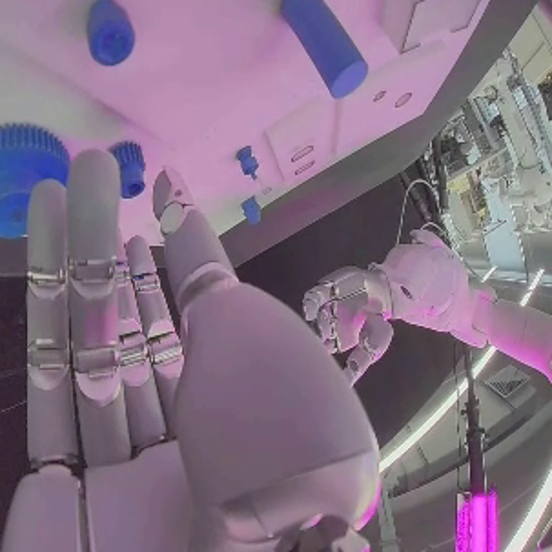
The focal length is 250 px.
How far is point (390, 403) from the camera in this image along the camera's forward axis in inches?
49.45

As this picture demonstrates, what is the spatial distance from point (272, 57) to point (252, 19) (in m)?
0.030

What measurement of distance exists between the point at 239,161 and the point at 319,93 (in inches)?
3.27

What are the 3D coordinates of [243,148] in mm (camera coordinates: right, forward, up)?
(-25, 198, 87)

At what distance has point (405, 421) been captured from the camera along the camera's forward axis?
1302 millimetres

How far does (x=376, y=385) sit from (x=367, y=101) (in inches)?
48.58

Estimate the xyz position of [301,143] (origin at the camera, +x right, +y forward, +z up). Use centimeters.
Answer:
(2.9, 24.0, 10.7)

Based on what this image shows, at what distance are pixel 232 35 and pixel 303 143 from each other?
155 millimetres

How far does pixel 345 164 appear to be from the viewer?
379 mm

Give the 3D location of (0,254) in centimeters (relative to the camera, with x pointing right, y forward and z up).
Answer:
(-19.3, 10.1, 1.6)

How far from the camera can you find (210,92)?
0.123 metres

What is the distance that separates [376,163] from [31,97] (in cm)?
51.7

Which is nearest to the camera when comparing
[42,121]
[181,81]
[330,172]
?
[42,121]

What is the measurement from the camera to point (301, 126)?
0.691 feet

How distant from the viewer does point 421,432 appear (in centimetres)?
221.1

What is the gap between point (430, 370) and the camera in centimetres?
137.3

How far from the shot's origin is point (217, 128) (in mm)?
157

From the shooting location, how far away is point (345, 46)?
78 mm

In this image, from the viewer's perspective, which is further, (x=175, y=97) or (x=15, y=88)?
(x=175, y=97)

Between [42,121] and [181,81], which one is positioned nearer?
[42,121]

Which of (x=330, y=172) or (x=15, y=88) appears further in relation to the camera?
(x=330, y=172)

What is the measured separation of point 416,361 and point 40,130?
161.5cm

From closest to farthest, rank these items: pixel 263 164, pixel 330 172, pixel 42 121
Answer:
pixel 42 121 < pixel 263 164 < pixel 330 172
